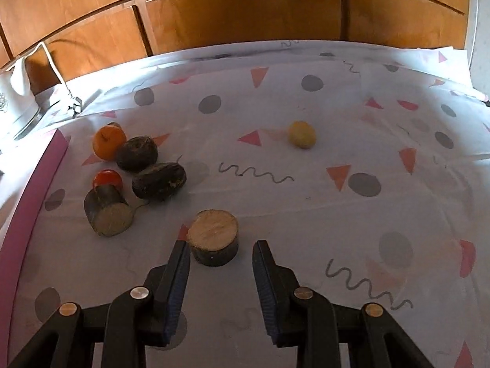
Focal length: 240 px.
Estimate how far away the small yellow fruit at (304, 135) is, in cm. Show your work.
True span ~ 2.8 cm
Edges: (287, 135), (316, 135)
Span in pixels = 316 - 287 = 29 px
Distance = focal length * true span / span in pixels = 240 * 2.8 / 29 = 23.2 cm
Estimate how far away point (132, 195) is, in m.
0.213
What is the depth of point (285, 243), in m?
0.162
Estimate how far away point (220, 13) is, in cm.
36.6
